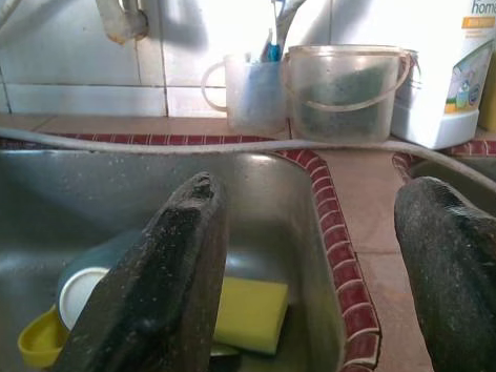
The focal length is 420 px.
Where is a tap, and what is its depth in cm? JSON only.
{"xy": [125, 22], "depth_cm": 40.7}
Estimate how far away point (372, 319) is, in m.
0.22
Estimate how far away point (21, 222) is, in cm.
46.1
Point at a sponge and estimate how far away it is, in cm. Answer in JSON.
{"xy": [251, 311], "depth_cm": 40.0}
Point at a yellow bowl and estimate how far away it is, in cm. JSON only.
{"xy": [41, 341], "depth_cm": 33.9}
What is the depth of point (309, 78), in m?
0.40
